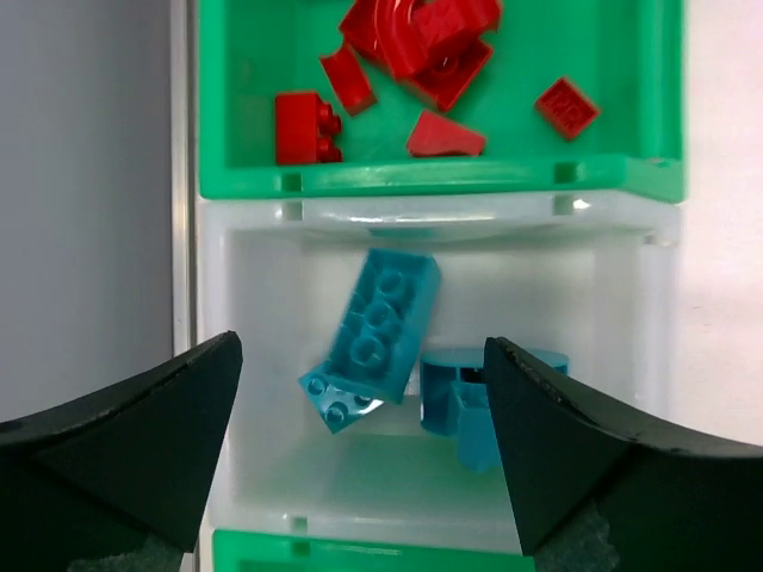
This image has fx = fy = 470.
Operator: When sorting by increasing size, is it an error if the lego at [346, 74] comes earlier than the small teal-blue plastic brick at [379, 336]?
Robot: no
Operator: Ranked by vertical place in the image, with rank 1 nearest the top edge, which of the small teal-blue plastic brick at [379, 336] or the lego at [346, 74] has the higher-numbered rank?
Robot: the small teal-blue plastic brick
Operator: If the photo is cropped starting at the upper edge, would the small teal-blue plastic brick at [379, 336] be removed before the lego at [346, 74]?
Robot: no
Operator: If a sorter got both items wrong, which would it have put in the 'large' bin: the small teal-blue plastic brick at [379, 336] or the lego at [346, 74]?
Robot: the lego
